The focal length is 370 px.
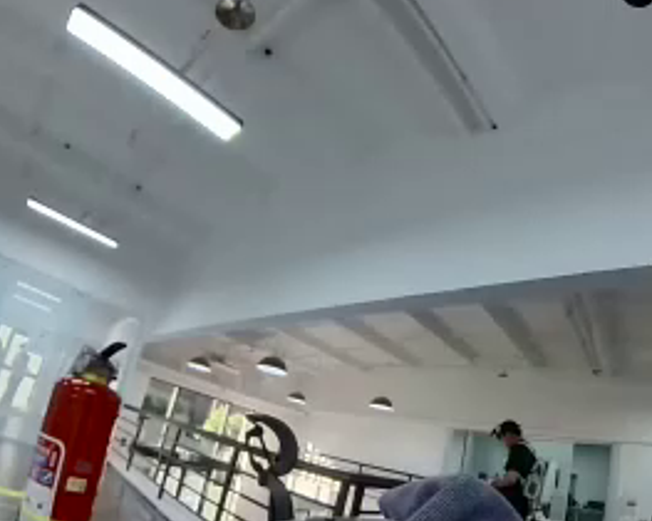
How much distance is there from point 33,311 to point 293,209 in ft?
13.145

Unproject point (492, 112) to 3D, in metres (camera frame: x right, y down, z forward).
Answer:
(1.148, -1.067, 2.509)

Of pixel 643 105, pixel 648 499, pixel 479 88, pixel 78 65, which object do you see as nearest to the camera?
pixel 643 105

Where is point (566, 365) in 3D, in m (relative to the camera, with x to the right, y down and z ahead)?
(3.859, 1.554, 5.200)

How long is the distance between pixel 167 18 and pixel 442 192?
244.2 centimetres

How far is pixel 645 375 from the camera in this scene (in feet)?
14.977

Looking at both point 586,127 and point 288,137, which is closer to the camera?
point 586,127

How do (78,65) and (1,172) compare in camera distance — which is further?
(1,172)

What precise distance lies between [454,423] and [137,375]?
497.6cm

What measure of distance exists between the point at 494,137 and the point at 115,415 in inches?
106.53

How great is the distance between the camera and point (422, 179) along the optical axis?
9.143 feet

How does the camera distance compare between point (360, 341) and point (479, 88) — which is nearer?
point (479, 88)

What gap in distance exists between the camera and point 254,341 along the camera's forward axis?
5669mm

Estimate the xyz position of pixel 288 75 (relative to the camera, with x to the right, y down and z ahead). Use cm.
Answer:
(-29.0, -147.6, 292.1)

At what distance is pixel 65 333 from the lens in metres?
4.730

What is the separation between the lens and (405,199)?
2824 millimetres

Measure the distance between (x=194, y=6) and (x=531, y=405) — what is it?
645.4cm

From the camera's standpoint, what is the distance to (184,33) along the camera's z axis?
8.903 ft

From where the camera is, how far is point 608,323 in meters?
4.026

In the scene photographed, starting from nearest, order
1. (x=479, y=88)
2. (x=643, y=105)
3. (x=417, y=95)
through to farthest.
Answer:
(x=643, y=105), (x=479, y=88), (x=417, y=95)

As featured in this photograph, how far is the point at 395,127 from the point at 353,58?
0.674 meters

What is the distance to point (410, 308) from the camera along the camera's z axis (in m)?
2.532

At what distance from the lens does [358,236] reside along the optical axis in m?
2.994
